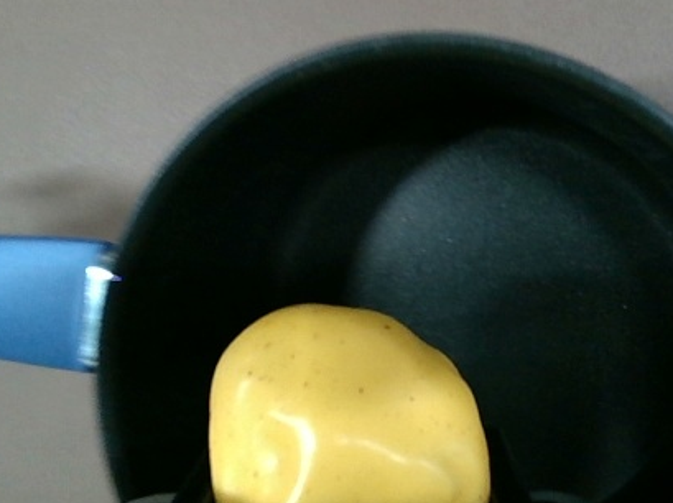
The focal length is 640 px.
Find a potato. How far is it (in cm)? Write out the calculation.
Pixel: (351, 446)
Endpoints: (211, 461), (487, 461)
Apparent size = 487 − 211 = 276 px
Physical size ≈ 5.5 cm
Depth = focal length × physical size ÷ apparent size = 640 × 5.5 ÷ 276 = 12.8 cm
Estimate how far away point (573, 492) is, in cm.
20.7
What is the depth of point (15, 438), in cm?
27.8
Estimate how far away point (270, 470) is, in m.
0.119
